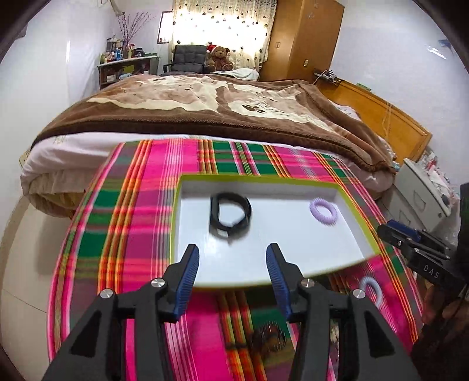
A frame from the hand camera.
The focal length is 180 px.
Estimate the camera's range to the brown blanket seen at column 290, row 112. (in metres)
0.960
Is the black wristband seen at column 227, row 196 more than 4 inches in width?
No.
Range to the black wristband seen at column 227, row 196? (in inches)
9.9
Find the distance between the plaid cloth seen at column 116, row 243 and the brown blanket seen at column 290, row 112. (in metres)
1.097
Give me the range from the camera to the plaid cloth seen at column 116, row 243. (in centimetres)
17.8
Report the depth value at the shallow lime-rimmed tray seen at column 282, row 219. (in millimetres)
250
